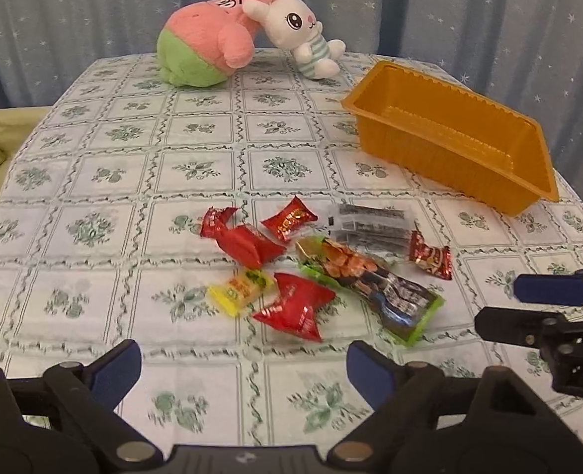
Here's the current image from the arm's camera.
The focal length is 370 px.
I want to know how far the point at [305, 345] is from the worktop @ [116, 249]. (Unit: centimeters)
18.5 cm
Which is farther out, the white bunny plush @ [300, 35] or the worktop @ [116, 249]?
The white bunny plush
Between the snacks @ [319, 263] and the white bunny plush @ [300, 35], what's the distance? (Unit: centimeters)
41.6 cm
closest to cam between the snacks @ [319, 263] and the point at [502, 202]?
The snacks @ [319, 263]
Judging from the image, how far is the point at [502, 202] from the point at [13, 28]? (Unit: centimeters)
132.1 cm
Say how far the point at [143, 442] is from the point at [242, 271]. (Unit: centimeters)
24.6 cm
